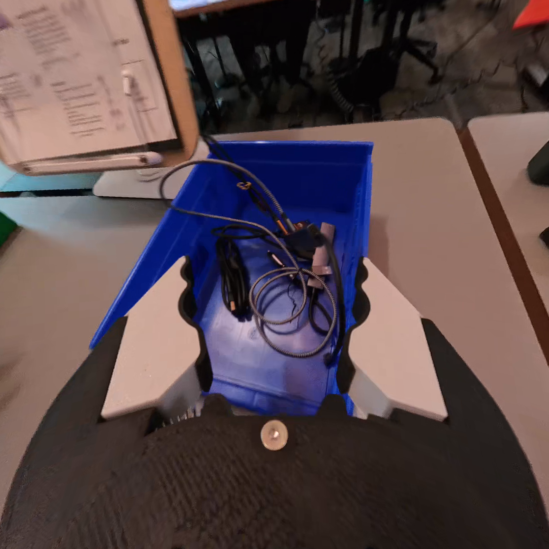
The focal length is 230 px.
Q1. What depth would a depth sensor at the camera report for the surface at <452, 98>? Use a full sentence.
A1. The surface at <452, 98> has a depth from the camera of 1579 mm.

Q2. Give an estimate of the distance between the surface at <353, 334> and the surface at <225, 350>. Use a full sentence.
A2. The Euclidean distance from the surface at <353, 334> to the surface at <225, 350> measures 225 mm.

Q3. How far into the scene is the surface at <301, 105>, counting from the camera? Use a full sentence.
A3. The camera sees the surface at <301, 105> at a depth of 1798 mm.

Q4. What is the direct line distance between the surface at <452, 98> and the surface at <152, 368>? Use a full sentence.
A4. Measured in 3D, the distance from the surface at <452, 98> to the surface at <152, 368> is 2321 mm.

